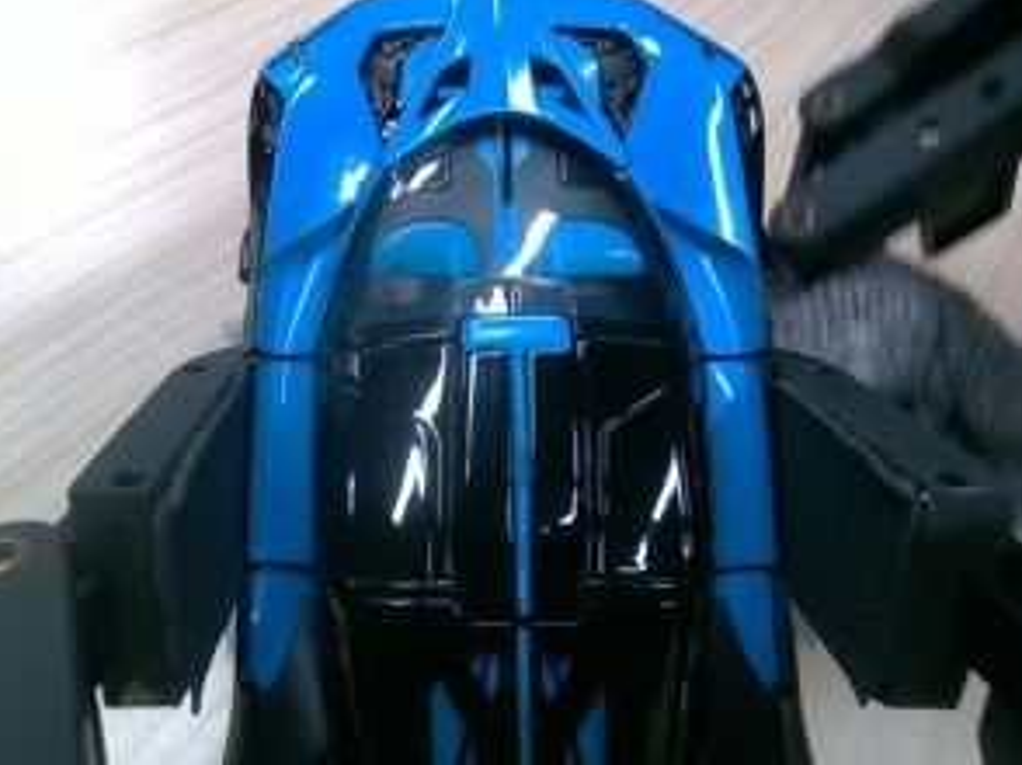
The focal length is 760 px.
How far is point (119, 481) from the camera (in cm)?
6.6
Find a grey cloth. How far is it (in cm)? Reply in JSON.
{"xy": [933, 363], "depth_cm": 12.4}
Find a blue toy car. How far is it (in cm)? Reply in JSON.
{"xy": [512, 603], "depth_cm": 7.4}
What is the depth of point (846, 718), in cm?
16.4
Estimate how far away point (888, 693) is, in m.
0.07
